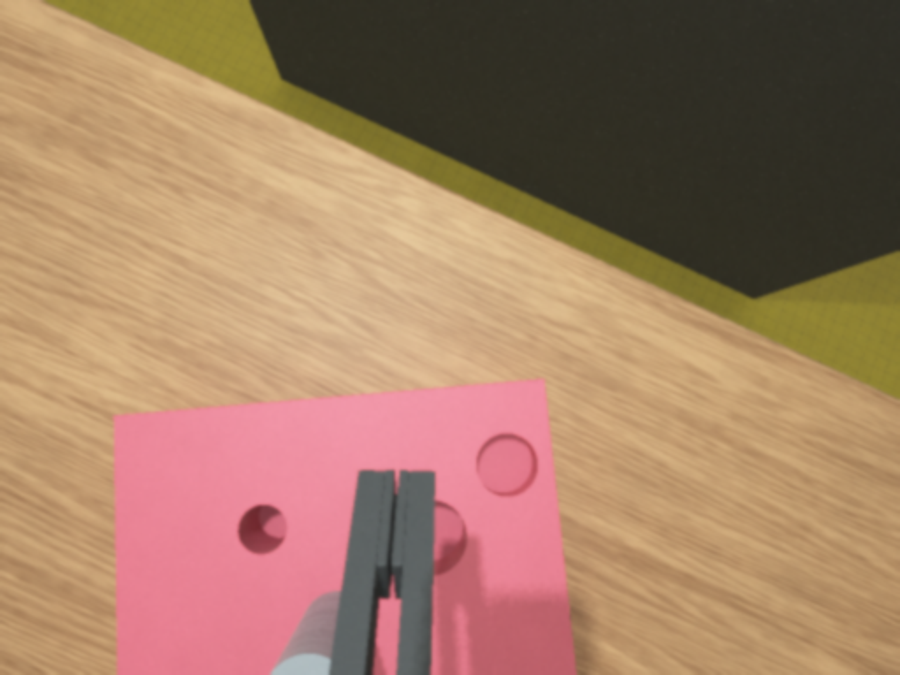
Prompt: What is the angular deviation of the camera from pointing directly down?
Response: 8 degrees

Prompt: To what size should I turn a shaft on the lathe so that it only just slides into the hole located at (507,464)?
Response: 29 millimetres

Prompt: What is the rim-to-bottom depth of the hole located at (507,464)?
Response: 15 millimetres

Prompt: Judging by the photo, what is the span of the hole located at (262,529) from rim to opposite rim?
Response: 22 millimetres

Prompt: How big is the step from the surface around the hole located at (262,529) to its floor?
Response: 35 millimetres

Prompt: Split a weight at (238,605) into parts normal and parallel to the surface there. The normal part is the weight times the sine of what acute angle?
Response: 90 degrees

